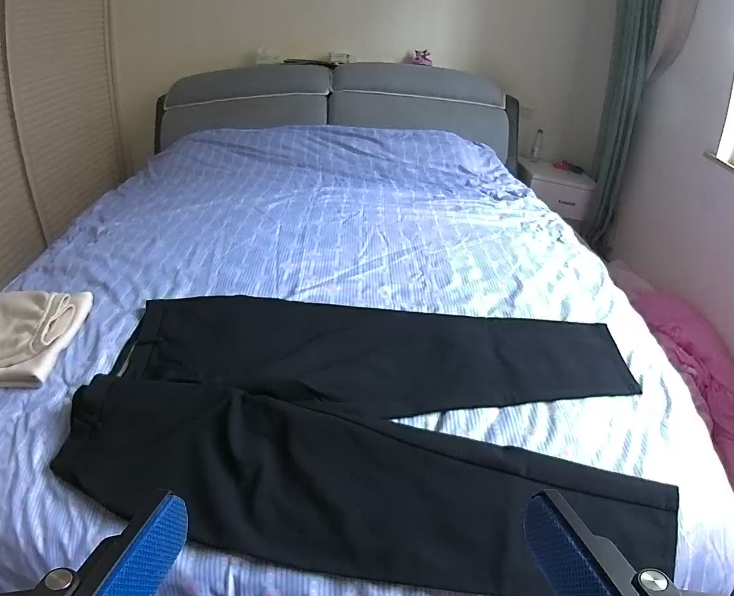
distance from the surface at x=463, y=279 to the surface at x=324, y=127: 124 centimeters
depth reading for the surface at x=333, y=338: 68 centimeters
camera range to the surface at x=463, y=279: 87 centimeters
farther from camera (the surface at x=324, y=127 vs the surface at x=539, y=299): The surface at x=324, y=127
